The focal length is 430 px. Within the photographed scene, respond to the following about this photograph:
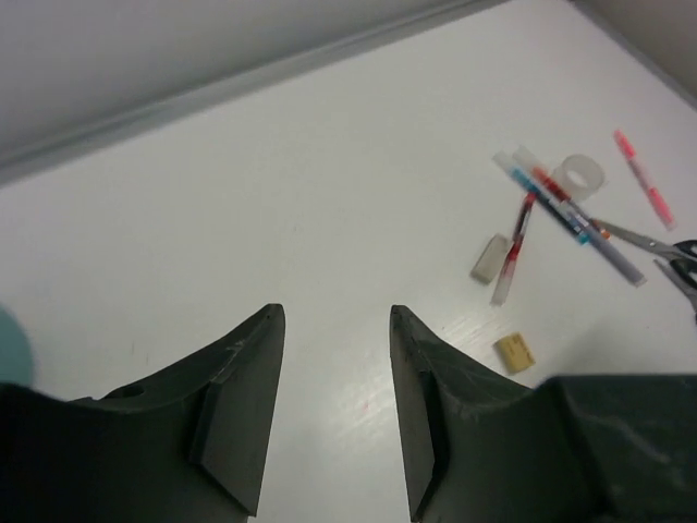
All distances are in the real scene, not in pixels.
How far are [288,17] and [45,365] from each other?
0.467m

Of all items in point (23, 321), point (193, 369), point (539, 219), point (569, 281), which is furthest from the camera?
point (539, 219)

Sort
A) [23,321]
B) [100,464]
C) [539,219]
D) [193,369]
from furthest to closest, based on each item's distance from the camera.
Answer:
[539,219]
[23,321]
[193,369]
[100,464]

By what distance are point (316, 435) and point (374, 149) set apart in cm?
30.8

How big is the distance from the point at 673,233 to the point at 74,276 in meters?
0.629

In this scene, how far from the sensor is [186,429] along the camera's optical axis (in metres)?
0.065

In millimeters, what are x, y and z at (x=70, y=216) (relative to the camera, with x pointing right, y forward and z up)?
(-276, 413, 50)

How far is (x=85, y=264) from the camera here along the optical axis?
394mm

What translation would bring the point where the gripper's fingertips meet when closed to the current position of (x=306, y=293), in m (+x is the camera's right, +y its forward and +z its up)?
(-0.037, 0.255, -0.009)

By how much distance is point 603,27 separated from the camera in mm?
628

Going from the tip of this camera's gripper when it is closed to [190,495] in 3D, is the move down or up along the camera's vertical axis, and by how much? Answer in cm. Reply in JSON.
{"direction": "down", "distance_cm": 2.2}

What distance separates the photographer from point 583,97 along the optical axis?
0.556 m

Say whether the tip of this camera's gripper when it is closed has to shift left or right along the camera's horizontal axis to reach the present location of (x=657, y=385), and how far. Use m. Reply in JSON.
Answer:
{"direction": "right", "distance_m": 0.031}

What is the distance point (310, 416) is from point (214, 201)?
235 mm

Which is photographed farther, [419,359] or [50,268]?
[50,268]

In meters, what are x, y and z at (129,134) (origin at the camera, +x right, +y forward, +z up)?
(-0.248, 0.470, 0.148)

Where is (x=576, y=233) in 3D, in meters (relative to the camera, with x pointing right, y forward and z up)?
(0.246, 0.462, 0.036)

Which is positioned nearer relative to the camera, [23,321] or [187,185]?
[23,321]

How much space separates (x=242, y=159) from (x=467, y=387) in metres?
0.432

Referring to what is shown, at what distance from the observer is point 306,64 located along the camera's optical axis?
21.49 inches

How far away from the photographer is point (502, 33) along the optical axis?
1.959ft

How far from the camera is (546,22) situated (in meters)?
0.618

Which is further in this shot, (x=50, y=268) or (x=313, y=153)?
(x=313, y=153)

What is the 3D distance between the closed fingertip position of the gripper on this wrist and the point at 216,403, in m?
0.075

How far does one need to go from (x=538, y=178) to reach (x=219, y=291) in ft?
1.223

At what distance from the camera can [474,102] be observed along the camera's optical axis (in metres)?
0.532

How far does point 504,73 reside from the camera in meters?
0.561
